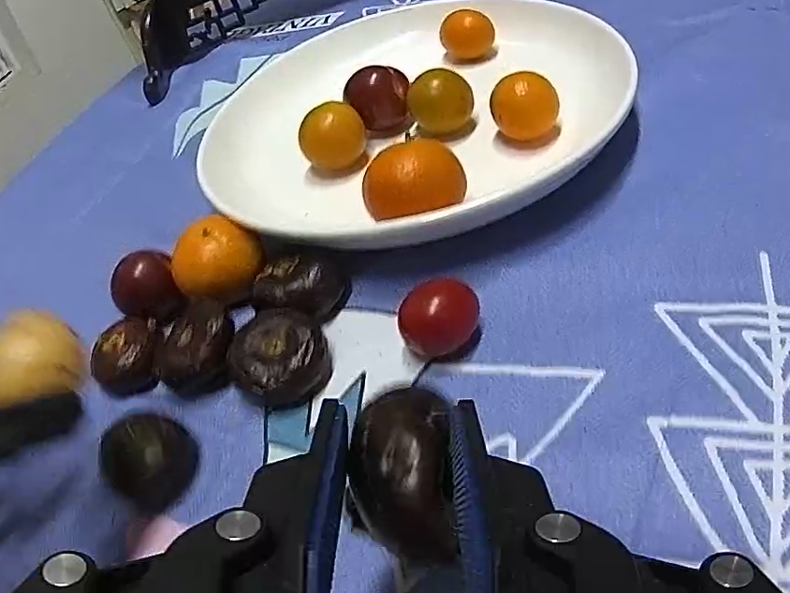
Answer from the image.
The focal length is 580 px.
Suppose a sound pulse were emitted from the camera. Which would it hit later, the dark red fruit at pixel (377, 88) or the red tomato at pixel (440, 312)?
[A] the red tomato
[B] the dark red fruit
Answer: B
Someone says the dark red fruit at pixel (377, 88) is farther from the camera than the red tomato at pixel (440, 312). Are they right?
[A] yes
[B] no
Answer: A
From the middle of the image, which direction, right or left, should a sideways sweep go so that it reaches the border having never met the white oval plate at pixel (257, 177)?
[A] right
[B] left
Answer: A
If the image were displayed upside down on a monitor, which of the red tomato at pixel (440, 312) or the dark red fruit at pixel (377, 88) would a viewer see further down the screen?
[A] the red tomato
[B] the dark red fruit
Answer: B
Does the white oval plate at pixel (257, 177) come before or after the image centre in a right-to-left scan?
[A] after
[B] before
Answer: A
